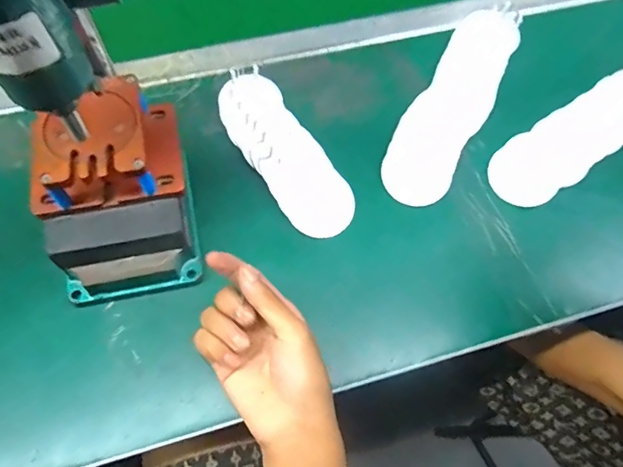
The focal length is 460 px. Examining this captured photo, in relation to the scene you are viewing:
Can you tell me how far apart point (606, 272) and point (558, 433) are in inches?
10.81

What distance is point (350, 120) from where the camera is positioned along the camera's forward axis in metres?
0.469

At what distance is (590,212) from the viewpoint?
1.444ft

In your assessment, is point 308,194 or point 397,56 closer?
point 308,194

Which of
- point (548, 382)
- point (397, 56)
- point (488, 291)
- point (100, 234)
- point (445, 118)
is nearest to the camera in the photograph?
point (100, 234)

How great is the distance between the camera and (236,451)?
0.410 meters

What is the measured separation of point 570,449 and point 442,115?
441mm

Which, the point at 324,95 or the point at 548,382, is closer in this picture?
the point at 324,95

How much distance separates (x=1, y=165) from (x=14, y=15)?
11.24 inches

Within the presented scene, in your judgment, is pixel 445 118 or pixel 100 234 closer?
pixel 100 234

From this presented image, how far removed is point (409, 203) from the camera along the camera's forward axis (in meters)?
0.437

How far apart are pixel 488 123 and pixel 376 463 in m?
1.012

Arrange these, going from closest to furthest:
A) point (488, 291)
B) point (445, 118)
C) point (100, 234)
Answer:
point (100, 234) < point (488, 291) < point (445, 118)

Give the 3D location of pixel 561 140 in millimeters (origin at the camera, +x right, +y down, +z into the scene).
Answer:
(248, -92, 473)

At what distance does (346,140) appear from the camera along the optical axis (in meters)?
0.459

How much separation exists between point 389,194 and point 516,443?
0.987 metres

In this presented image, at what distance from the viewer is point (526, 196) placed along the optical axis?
0.443 meters

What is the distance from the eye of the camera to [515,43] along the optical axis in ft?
1.721

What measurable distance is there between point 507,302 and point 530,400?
26.0 cm

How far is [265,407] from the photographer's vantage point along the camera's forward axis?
0.310 m

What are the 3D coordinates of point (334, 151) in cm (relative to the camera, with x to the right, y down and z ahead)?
(2.2, -8.0, 45.4)

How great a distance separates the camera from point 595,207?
1.452ft

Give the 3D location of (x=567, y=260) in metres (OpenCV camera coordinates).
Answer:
(0.225, 0.024, 0.416)
